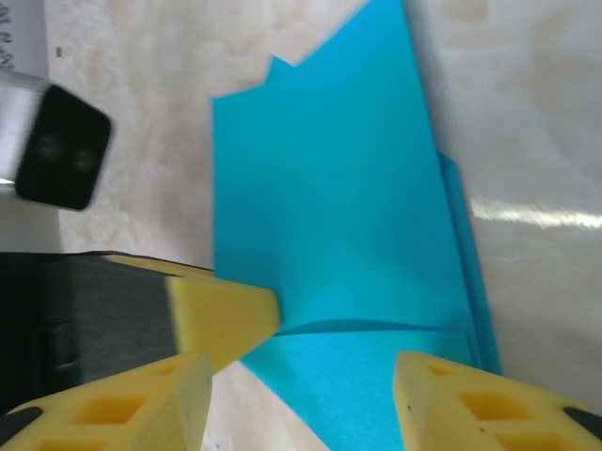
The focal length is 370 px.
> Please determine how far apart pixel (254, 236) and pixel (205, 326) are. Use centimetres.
5.3 centimetres.
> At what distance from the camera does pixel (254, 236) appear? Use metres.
0.154 metres.
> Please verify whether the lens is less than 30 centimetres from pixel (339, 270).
Yes.
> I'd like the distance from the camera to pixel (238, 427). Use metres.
0.193 metres.
